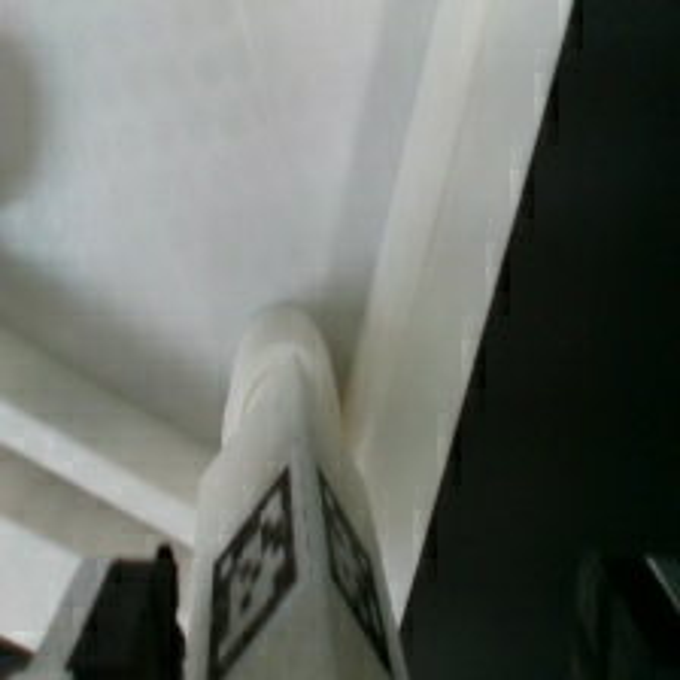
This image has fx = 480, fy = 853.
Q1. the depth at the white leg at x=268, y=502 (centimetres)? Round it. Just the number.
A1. 9

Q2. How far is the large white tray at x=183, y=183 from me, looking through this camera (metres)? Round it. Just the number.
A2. 0.15

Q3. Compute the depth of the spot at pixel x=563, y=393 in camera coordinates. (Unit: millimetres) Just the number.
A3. 171

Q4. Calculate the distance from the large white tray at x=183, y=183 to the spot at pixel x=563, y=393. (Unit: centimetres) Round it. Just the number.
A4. 13

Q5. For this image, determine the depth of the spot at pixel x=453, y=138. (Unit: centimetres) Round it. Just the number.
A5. 13

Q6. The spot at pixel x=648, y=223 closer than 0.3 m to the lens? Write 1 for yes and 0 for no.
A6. 1

